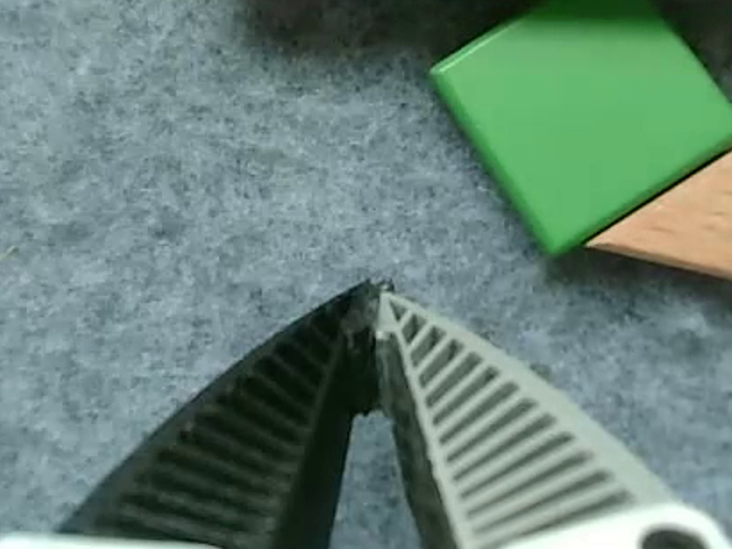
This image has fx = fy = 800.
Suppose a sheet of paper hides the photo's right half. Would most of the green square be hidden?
Yes
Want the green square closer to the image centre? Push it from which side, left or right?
Right
